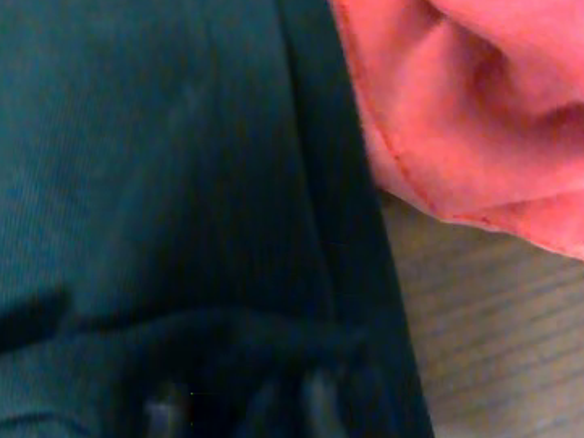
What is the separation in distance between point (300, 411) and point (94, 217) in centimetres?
5.6

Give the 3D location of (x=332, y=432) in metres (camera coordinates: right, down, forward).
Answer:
(0.005, 0.028, 0.070)

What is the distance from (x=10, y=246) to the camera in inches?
4.12

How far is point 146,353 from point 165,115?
4.8 centimetres

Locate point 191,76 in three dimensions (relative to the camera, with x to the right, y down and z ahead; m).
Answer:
(-0.020, -0.029, 0.104)

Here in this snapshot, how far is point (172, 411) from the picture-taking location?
7.6 cm

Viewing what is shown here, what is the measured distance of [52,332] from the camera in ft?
0.344

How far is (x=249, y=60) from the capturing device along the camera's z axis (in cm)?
10.2

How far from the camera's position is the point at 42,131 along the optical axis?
0.343ft

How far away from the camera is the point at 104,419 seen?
10.4 centimetres

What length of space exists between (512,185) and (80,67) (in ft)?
0.278

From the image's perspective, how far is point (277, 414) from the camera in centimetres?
10.2

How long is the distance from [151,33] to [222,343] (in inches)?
2.52

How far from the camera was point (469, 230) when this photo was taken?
4.14 inches

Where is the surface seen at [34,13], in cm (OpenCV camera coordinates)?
(-5.4, -4.3, 10.5)

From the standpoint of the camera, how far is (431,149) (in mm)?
90

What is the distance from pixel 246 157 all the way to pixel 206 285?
2.6cm
